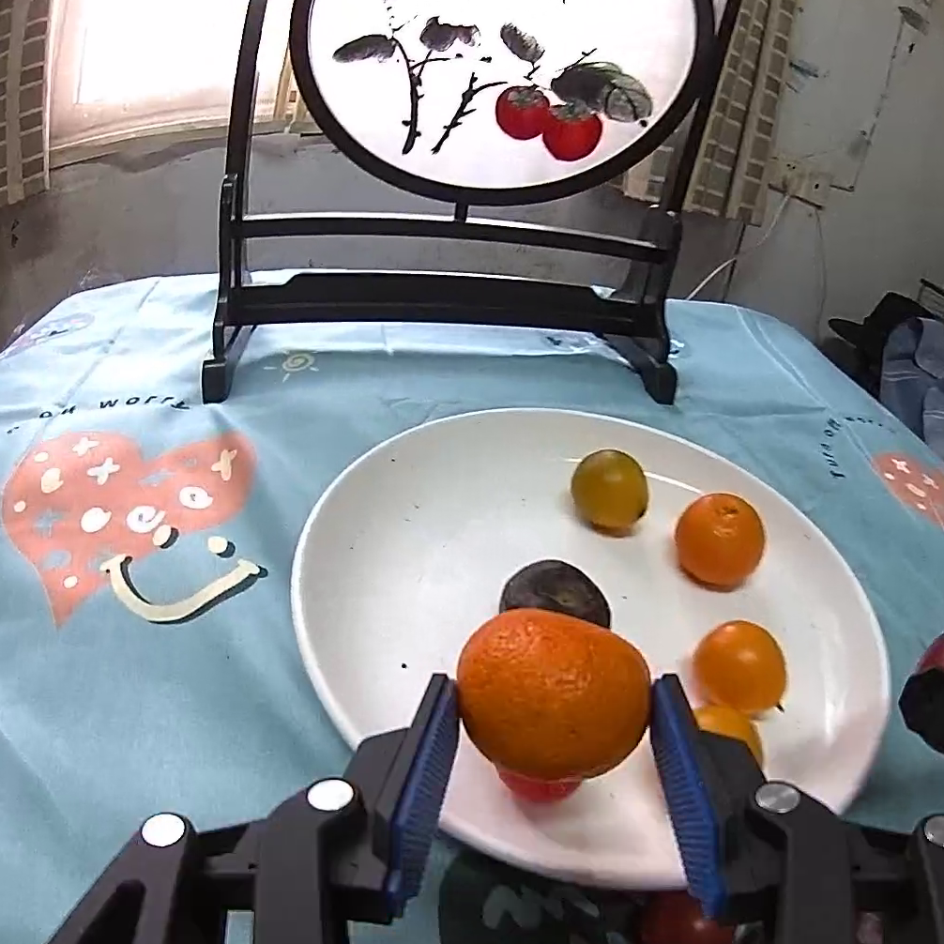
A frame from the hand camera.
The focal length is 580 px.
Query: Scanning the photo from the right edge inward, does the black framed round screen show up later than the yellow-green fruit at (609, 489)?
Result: Yes
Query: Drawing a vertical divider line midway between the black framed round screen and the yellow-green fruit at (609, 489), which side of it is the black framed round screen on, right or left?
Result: Left
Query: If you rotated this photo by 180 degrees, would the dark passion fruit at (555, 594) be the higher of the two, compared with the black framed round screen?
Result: Yes
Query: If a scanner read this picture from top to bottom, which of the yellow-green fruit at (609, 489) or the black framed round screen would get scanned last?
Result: The yellow-green fruit
